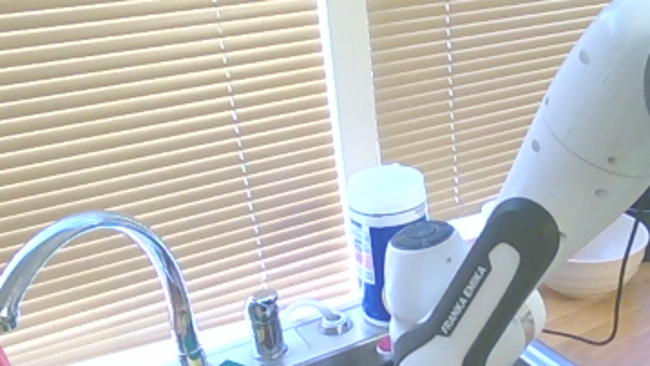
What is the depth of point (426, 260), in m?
0.728
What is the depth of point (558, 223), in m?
0.557
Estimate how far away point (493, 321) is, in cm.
59.8
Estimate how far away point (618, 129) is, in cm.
51.4
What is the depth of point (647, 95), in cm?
49.6
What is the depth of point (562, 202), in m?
0.555
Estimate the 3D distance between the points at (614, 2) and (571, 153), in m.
0.112
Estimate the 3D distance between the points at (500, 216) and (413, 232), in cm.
20.5
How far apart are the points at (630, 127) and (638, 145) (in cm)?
1.7
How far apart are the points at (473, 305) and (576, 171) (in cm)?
14.5
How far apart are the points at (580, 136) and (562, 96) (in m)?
0.034
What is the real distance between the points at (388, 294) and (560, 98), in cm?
31.8
